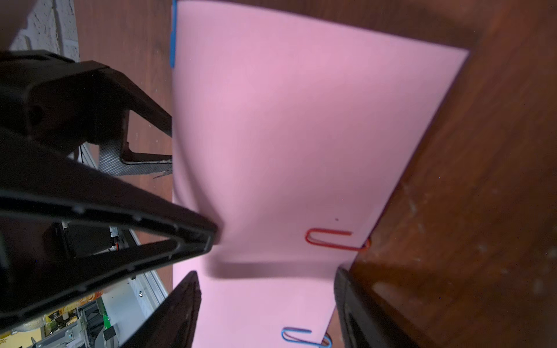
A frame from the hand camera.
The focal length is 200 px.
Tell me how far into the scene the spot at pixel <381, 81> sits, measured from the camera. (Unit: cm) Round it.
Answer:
7 centimetres
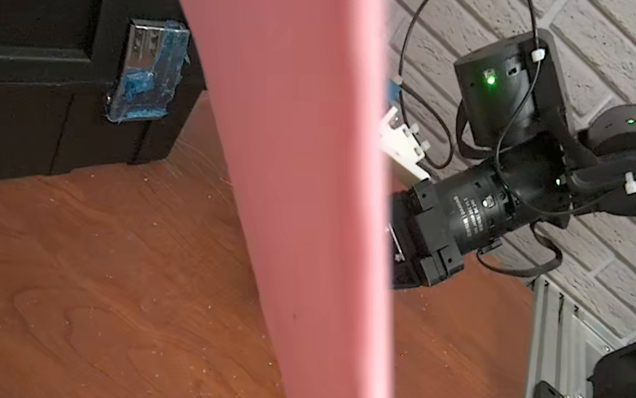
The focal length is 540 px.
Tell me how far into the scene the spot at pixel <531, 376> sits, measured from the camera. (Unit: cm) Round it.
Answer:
58 centimetres
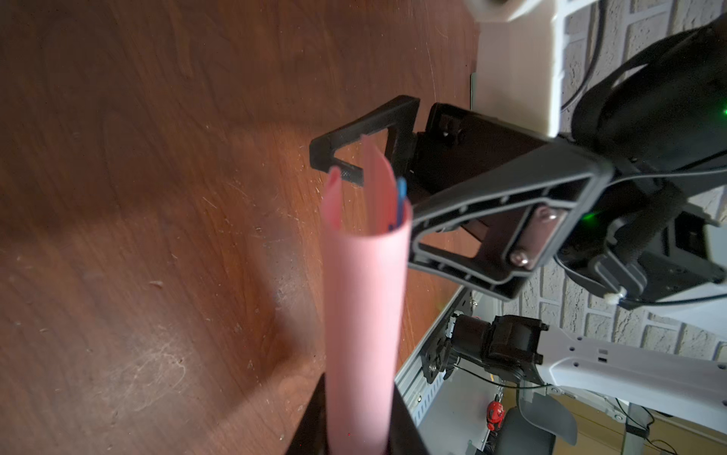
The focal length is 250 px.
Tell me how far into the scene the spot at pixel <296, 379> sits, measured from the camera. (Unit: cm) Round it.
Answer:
23 centimetres
